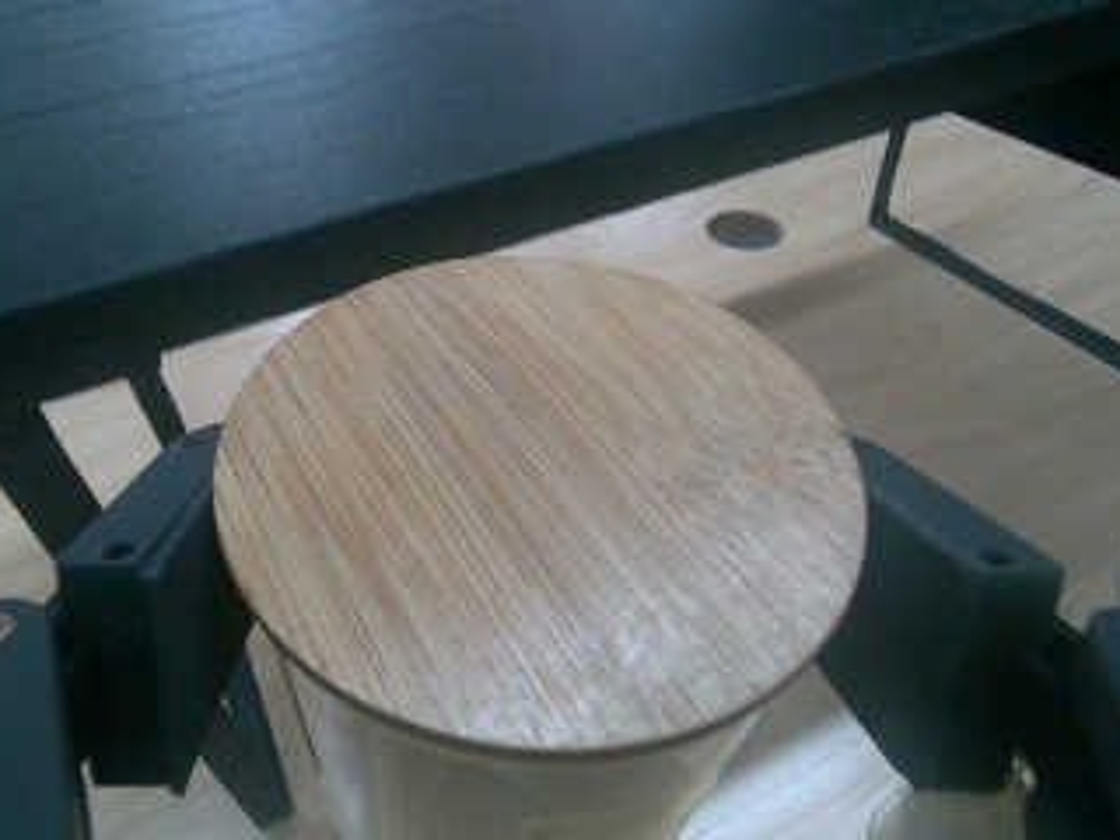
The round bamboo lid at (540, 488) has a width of 55 mm.
